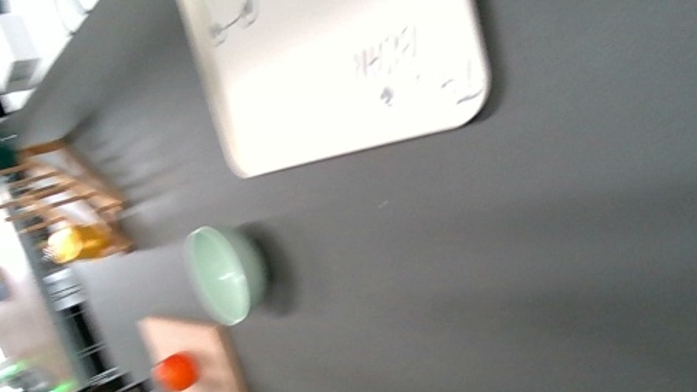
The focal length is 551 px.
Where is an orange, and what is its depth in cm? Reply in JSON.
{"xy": [176, 371], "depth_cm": 99.3}
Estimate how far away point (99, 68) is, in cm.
89.4
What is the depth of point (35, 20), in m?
1.052
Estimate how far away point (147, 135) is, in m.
0.848
